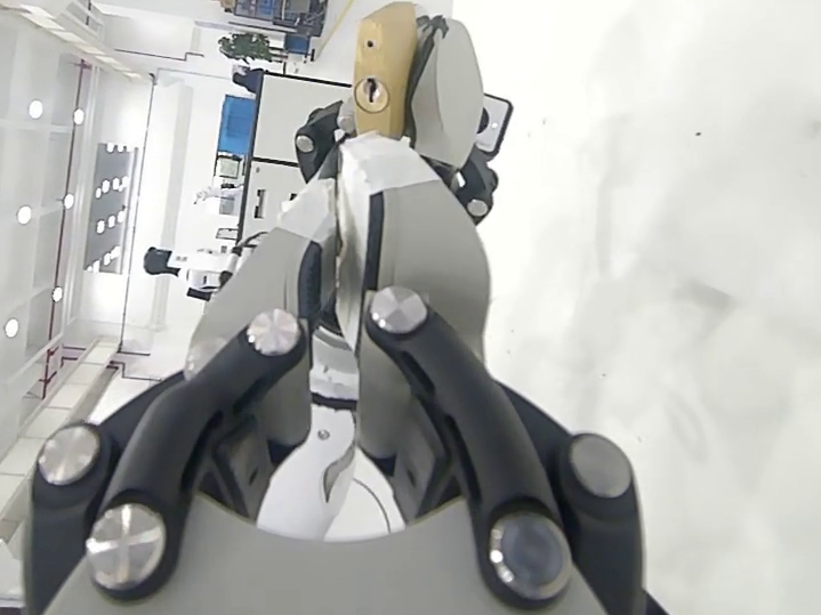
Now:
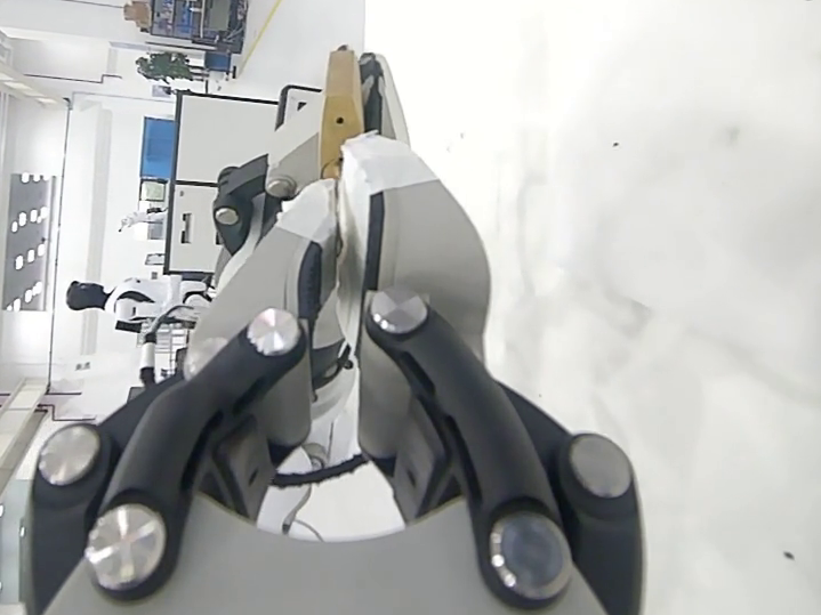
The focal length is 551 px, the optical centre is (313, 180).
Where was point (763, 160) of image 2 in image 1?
out of view
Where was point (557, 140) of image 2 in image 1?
[641, 129]
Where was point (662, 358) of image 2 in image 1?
[728, 341]
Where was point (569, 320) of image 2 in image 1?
[639, 302]
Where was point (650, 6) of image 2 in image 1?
[744, 0]
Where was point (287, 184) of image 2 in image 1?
hidden
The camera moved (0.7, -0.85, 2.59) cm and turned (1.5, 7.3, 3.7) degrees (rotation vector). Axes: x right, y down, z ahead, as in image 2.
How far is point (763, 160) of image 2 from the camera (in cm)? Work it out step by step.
Same point in image 1: out of view, so can't triangulate
Depth ≈ 18.0 cm
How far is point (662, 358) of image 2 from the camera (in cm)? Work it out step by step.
Same point in image 1: (728, 341)
Lens distortion: small
With the camera's turn undone = (728, 341) rotated by (-1.5, -7.3, -3.7) degrees = (638, 320)
Parallax in y = 320 - 358 = -38 px
Pixels from centre = 320 - 180 = 140 px
Depth = (focal length · move down - pixels from centre · move ahead) / parallax = (551 · (-0.85) - 140 · 2.59) / (-38) = (-468.35 - 362.6) / (-38) = -830.95 / (-38) = 21.9 cm
